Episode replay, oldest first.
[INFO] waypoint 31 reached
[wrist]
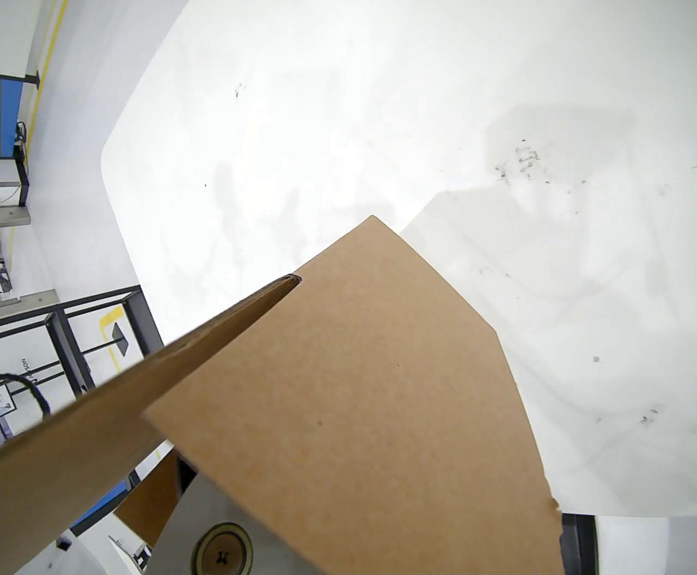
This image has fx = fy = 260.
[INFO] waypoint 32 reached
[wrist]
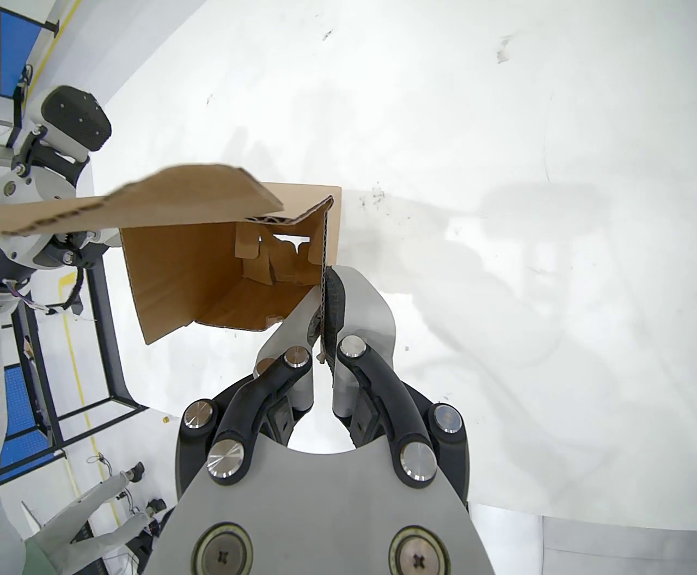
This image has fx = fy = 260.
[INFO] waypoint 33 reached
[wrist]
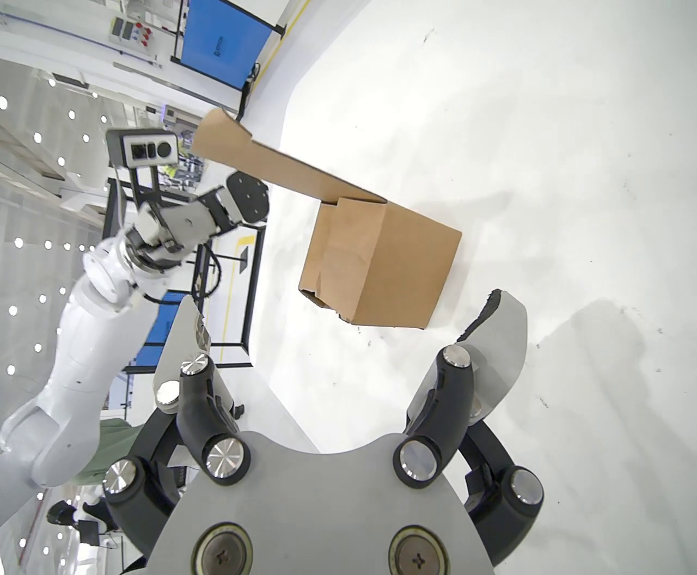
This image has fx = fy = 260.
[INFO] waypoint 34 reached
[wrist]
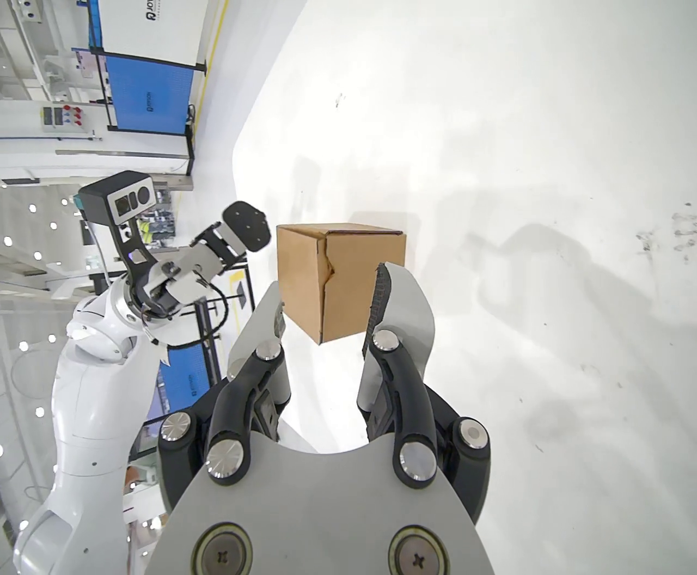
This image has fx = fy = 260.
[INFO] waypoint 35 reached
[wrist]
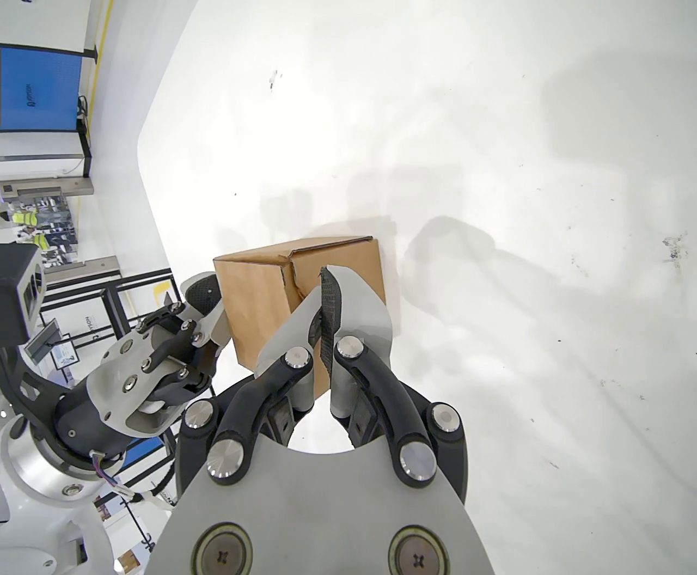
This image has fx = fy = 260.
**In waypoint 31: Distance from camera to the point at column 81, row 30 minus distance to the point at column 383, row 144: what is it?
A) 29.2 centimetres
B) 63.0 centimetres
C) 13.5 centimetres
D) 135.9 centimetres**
D

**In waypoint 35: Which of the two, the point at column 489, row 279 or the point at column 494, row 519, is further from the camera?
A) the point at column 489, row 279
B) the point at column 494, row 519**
B

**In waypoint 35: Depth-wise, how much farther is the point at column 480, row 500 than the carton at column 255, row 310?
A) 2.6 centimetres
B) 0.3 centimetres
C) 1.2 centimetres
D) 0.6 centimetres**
A

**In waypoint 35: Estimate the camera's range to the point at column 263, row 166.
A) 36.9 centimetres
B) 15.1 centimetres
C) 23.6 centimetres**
C

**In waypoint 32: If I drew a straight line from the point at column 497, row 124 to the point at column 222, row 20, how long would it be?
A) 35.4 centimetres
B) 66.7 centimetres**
A

